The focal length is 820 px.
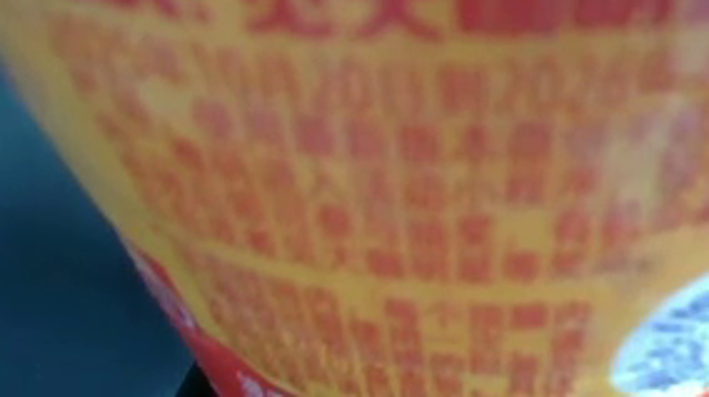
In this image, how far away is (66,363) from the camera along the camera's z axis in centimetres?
28.9

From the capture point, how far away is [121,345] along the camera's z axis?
296 mm

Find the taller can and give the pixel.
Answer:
[473,183]

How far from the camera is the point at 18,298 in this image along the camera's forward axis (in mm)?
301

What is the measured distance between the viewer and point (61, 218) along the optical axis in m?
0.321

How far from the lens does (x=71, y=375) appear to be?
11.30 inches
